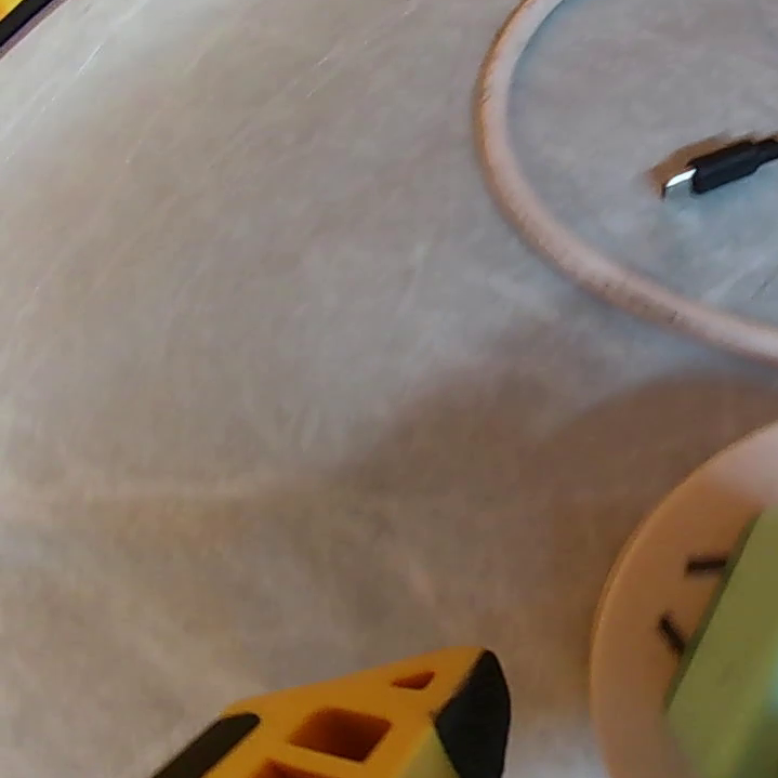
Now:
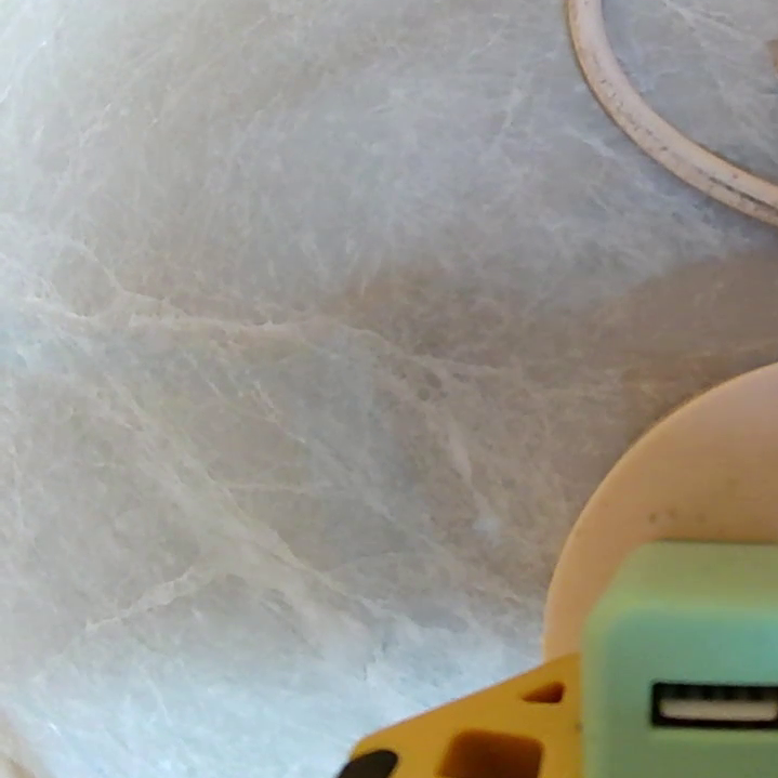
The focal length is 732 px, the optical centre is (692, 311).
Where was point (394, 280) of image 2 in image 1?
[334, 431]
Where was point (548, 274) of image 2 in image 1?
[474, 407]
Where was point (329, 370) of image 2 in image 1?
[285, 521]
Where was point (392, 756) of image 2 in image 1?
on the gripper
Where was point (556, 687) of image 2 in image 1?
on the gripper
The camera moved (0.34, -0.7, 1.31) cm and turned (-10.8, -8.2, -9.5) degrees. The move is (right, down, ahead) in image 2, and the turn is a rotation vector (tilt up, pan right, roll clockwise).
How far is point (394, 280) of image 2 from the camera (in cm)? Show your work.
Match in image 1: (334, 431)
Lens distortion: too large to triangulate
Estimated depth ≈ 13.8 cm
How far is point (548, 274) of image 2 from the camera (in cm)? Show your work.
Match in image 1: (474, 407)
Lens distortion: too large to triangulate
Estimated depth ≈ 13.9 cm
